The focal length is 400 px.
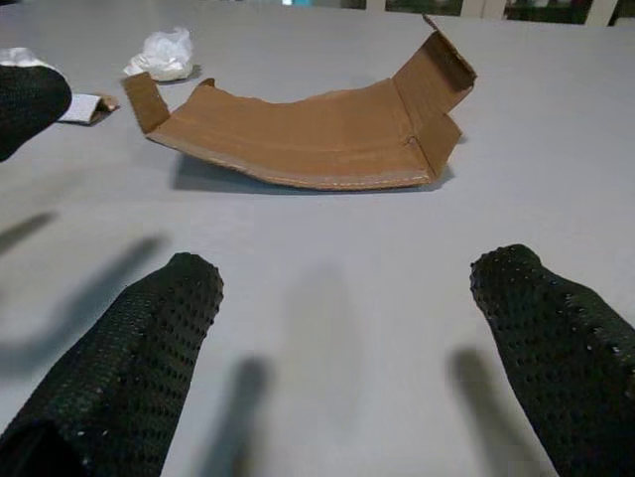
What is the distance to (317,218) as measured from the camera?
0.212 metres

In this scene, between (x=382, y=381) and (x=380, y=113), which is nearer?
(x=382, y=381)

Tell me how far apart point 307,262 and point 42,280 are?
12.1 centimetres

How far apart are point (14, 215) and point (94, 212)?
4.6 cm

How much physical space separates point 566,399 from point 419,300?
98 mm

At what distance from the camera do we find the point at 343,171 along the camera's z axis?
0.793 ft

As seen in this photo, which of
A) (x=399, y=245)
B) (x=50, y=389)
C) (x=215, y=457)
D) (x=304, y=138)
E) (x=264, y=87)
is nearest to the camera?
(x=50, y=389)

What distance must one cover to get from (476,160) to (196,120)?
183 millimetres

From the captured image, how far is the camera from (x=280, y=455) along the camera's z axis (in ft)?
0.395

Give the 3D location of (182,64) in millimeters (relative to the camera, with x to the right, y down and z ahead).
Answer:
(-129, -159, 373)

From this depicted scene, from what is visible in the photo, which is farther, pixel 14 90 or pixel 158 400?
pixel 14 90

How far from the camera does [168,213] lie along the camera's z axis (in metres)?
0.217

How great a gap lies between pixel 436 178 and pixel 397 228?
44 mm

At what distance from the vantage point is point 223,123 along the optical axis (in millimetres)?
261

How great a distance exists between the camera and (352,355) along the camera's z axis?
0.482 feet

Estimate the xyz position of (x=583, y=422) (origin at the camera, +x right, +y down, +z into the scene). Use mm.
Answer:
(43, 30, 64)

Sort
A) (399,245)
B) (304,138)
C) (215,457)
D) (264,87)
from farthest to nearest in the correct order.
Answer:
(264,87)
(304,138)
(399,245)
(215,457)

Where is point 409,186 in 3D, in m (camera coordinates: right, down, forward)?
(0.053, -0.028, 0.235)

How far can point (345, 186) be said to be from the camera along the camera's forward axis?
22.8 cm

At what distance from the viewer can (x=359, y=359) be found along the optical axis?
14.5 cm

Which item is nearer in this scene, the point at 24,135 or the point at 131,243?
the point at 24,135

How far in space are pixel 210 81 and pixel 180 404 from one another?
29.8cm

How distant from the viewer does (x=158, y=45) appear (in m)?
0.371
